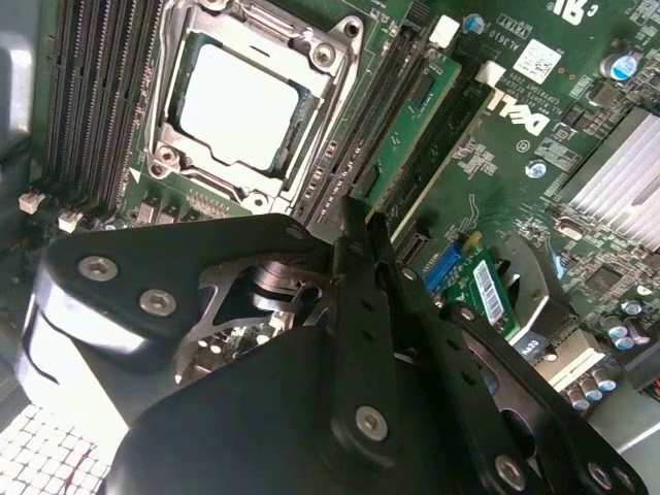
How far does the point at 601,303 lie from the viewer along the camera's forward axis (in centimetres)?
19.7

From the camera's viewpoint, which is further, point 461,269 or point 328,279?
point 461,269

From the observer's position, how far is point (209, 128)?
6.84 inches

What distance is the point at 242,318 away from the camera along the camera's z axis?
4.22 inches

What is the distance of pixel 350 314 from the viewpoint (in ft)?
0.295

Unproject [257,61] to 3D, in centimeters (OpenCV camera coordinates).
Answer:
(-2.8, -7.1, 15.9)

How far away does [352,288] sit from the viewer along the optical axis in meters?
0.101

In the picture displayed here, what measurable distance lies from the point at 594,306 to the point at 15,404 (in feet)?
0.936

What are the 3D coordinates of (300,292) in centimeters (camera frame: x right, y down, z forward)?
(-0.8, 1.4, 11.7)

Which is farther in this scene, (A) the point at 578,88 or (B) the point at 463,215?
(B) the point at 463,215

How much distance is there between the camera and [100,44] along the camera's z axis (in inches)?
6.61

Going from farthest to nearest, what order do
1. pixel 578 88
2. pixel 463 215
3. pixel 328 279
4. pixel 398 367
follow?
pixel 463 215
pixel 578 88
pixel 328 279
pixel 398 367

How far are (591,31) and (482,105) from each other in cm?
5.2

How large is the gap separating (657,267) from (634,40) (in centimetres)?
10.0

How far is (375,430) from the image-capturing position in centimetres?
6.5

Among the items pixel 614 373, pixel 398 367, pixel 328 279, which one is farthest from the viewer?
pixel 614 373

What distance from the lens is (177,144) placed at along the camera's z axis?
0.180 metres

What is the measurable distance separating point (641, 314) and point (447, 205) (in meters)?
0.112

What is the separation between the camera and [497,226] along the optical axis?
0.185 m

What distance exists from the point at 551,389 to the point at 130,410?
97mm

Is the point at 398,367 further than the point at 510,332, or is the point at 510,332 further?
the point at 510,332

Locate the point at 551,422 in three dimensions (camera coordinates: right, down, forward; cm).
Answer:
(5.1, 4.1, 9.2)

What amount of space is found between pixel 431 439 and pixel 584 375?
0.188 metres
